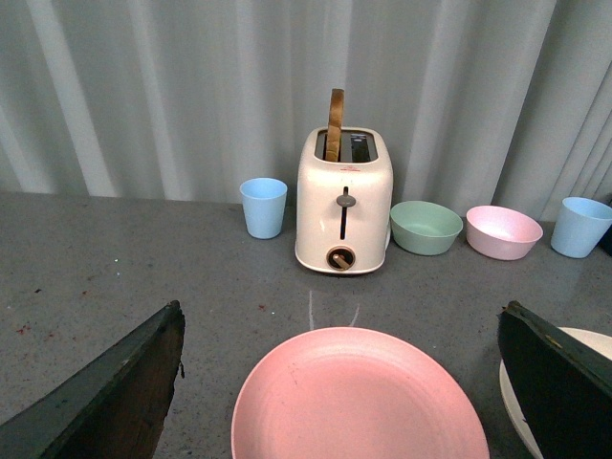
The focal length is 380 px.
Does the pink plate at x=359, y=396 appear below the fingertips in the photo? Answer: Yes.
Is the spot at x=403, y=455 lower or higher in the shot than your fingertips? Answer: Lower.
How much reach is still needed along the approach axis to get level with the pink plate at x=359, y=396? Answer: 18.2 cm.
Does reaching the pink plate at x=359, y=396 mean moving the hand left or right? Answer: Right.
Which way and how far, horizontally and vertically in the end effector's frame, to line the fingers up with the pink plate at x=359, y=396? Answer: Right: 4.7 cm / down: 27.5 cm.
